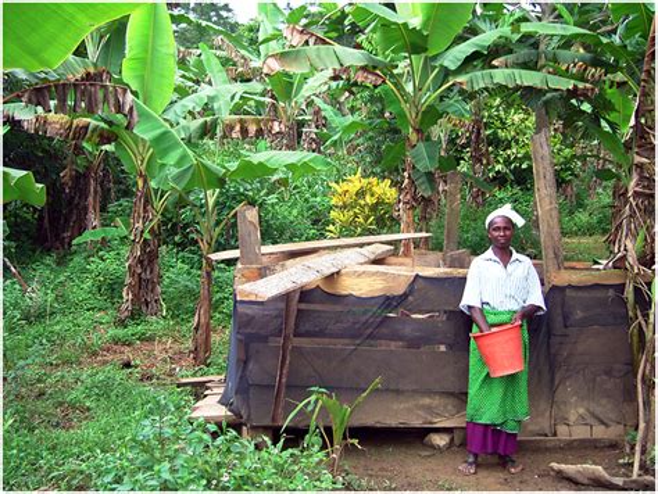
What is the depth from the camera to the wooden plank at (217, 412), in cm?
527.7
